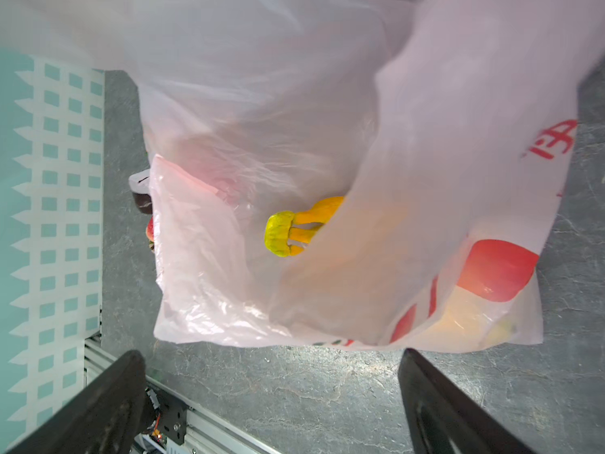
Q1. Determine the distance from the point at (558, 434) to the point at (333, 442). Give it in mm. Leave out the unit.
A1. 226

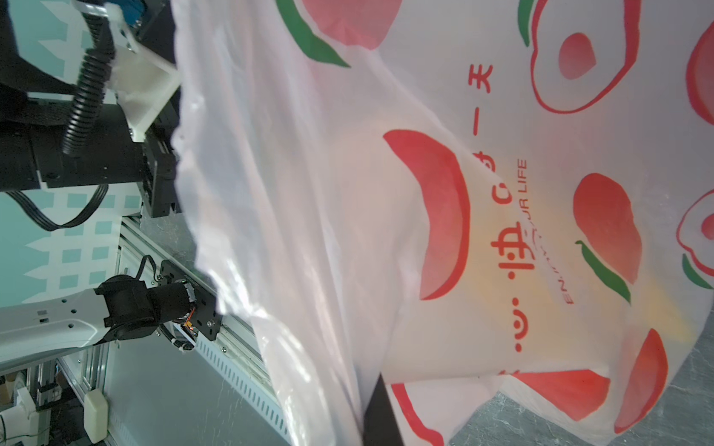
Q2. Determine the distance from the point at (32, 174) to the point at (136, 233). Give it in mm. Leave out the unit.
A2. 555

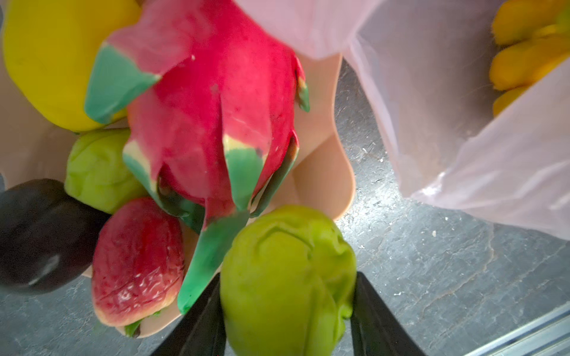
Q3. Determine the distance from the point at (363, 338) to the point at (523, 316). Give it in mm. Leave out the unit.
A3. 312

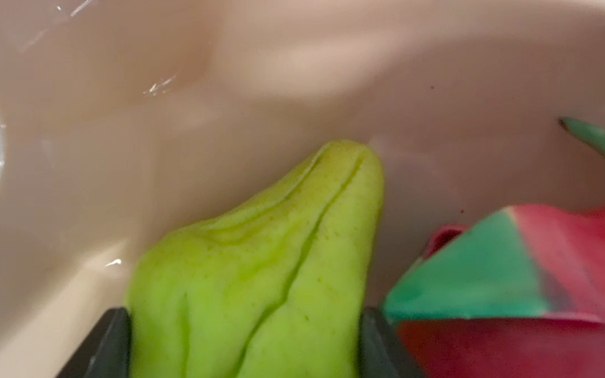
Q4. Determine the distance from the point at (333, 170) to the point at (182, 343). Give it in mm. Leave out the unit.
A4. 52

